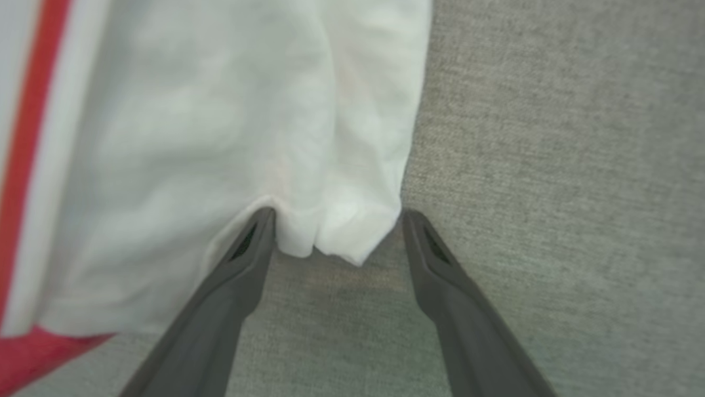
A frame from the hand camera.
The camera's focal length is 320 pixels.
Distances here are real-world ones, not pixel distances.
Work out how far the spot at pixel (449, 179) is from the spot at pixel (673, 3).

7.5cm

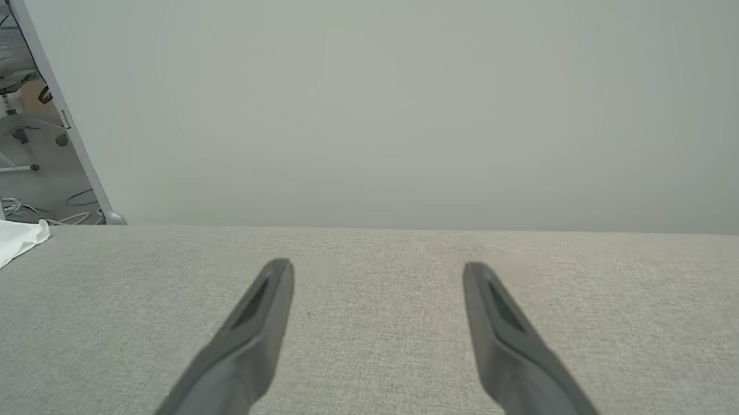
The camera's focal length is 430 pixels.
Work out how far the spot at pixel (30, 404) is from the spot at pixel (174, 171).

56.7cm

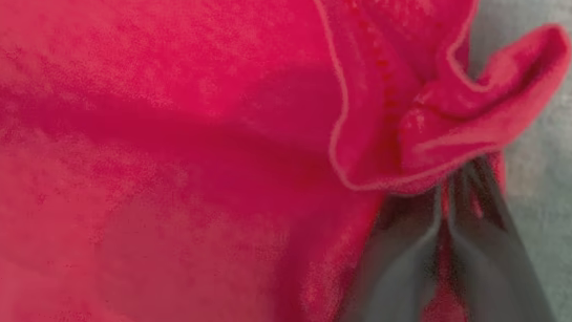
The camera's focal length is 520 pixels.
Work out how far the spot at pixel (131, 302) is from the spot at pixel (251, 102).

5.0cm

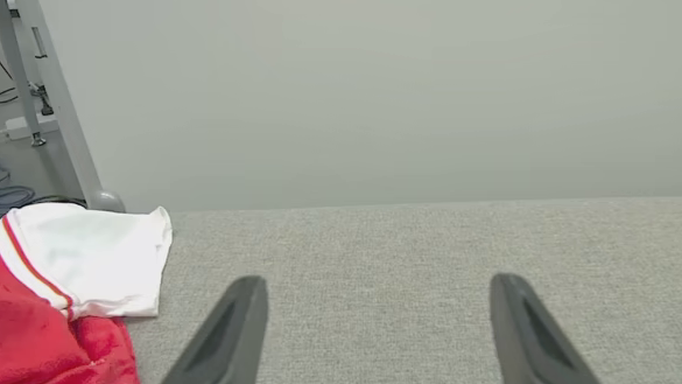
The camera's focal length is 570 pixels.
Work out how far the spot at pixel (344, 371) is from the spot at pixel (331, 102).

42.8cm

